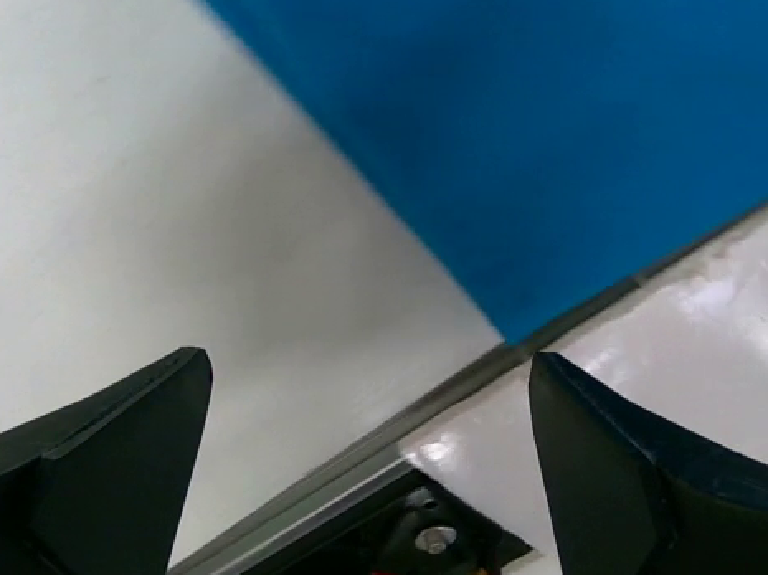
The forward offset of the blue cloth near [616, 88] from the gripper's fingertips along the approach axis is 7.2 centimeters.
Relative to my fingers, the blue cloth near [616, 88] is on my right.
